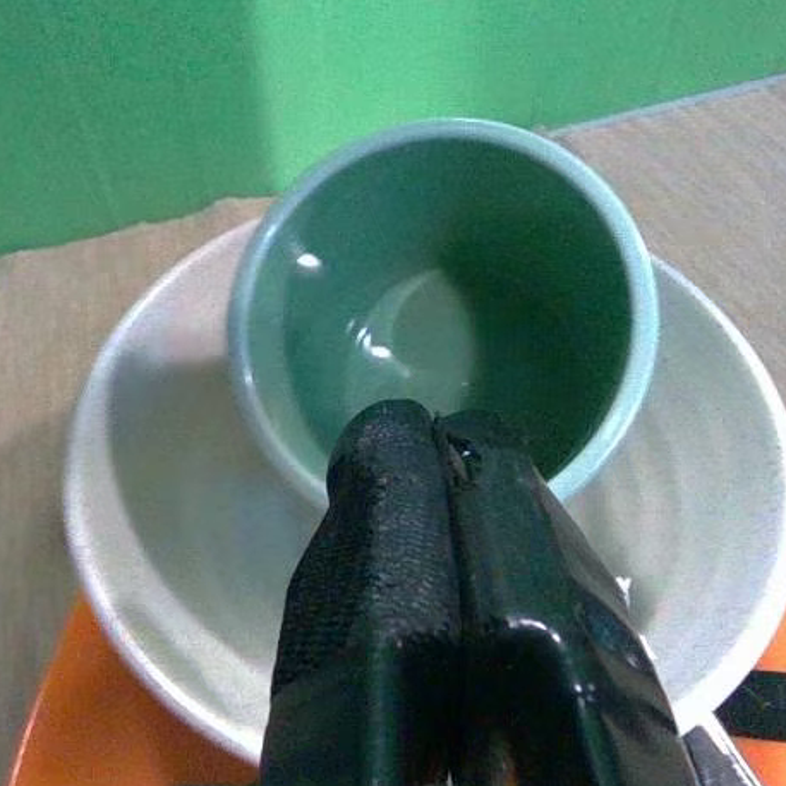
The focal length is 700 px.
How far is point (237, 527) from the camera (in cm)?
17.6
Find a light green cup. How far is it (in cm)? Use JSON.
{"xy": [452, 266], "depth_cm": 16.8}
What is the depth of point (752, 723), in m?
0.180
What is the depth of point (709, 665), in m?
0.143
